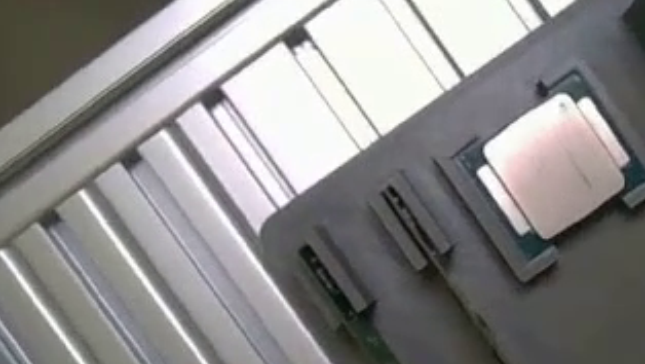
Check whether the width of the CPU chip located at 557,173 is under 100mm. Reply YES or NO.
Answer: YES
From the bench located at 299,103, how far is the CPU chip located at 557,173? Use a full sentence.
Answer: From the bench located at 299,103 to the CPU chip located at 557,173 it is 104mm.
